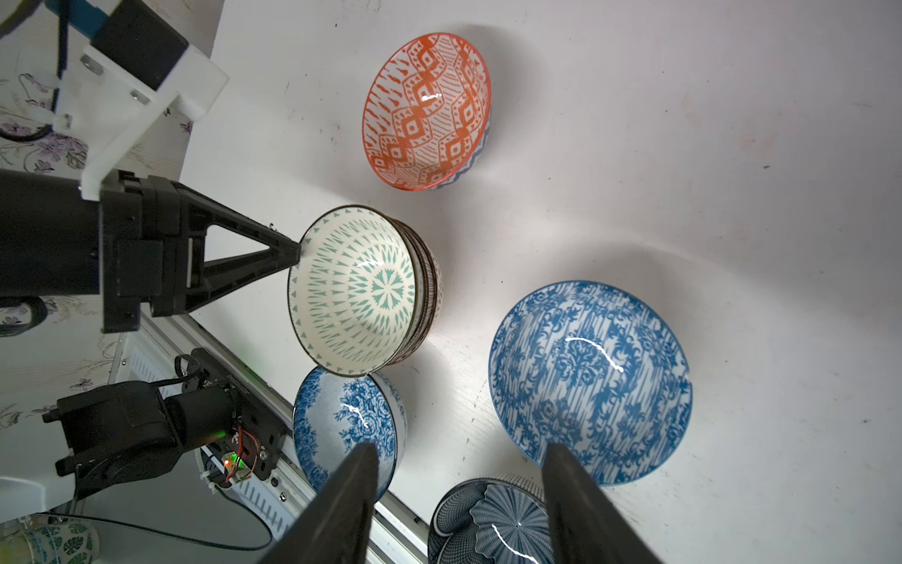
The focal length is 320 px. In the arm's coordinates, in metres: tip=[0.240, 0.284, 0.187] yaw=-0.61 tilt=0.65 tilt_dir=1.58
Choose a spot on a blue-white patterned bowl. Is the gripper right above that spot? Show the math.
Blue-white patterned bowl: pixel (590, 386)
Where the gripper would land: (539, 362)
Gap right in the image ≈ 0.036 m
Gap up in the image ≈ -0.015 m
Image right, in the arm's axes = (cos(yaw), sin(yaw)) = (cos(-0.61), sin(-0.61)) = (0.820, -0.573)
Image up, in the arm's axes = (-sin(yaw), cos(yaw)) = (0.573, 0.820)
Move = gap right · image right + gap up · image up = 0.036 · (0.820, -0.573) + (-0.015) · (0.573, 0.820) = (0.021, -0.033) m
Target = tip + move = (0.240, 0.284) + (0.021, -0.033) = (0.261, 0.251) m
Length of the move = √(0.021² + (-0.033)²) = 0.039 m
Lined up (within 0.02 m)? 0.039 ≥ 0.02, so no
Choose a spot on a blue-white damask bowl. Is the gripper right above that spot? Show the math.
Blue-white damask bowl: pixel (349, 412)
Where the gripper would land: (539, 362)
Gap right in the image ≈ -0.189 m
Gap up in the image ≈ -0.064 m
Image right, in the arm's axes = (cos(yaw), sin(yaw)) = (cos(-0.61), sin(-0.61)) = (0.820, -0.573)
Image up, in the arm's axes = (-sin(yaw), cos(yaw)) = (0.573, 0.820)
Move = gap right · image right + gap up · image up = -0.189 · (0.820, -0.573) + (-0.064) · (0.573, 0.820) = (-0.192, 0.056) m
Target = tip + move = (0.240, 0.284) + (-0.192, 0.056) = (0.048, 0.340) m
Length of the move = √((-0.192)² + 0.056²) = 0.200 m
Lined up (within 0.02 m)? 0.200 ≥ 0.02, so no
